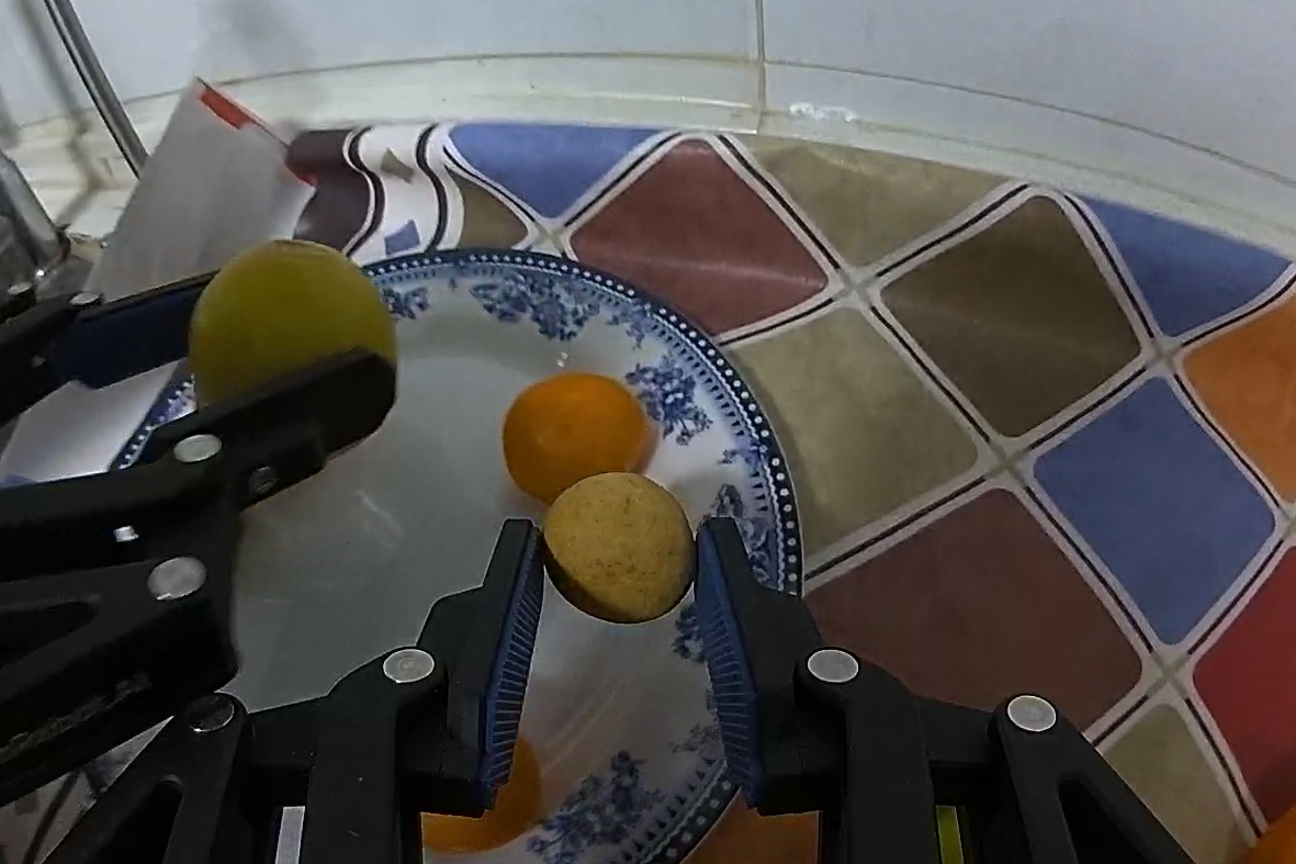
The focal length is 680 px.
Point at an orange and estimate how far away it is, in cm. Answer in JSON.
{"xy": [567, 425], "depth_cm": 16.0}
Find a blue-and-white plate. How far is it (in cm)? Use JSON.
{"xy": [342, 569], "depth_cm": 16.7}
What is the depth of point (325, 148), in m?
0.261
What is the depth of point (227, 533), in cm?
8.5
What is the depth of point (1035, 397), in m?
0.173
